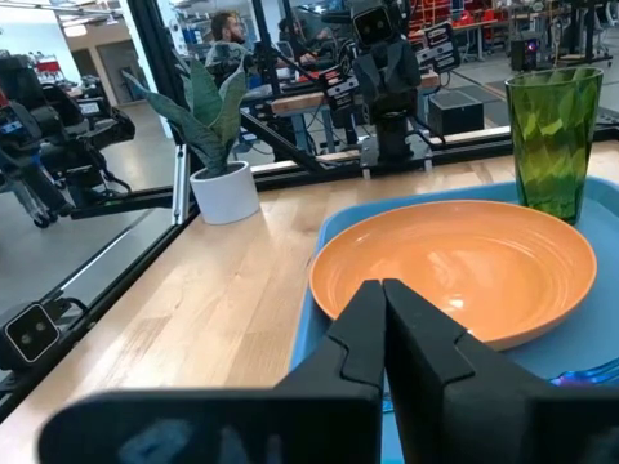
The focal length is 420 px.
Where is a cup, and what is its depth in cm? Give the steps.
Position in the image: (551, 96)
Endpoints: (513, 134), (589, 147)
Size in pixels = sqrt((589 - 513)^2 + (147 - 134)^2) = 77 px
Actual size ≈ 7.7 cm
Distance from the camera = focal length * actual size / size in pixels = 420 * 7.7 / 77 = 42.0 cm
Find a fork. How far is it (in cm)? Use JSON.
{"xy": [609, 375], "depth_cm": 26.8}
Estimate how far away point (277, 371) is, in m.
0.337
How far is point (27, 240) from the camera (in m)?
3.434
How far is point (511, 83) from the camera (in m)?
0.446
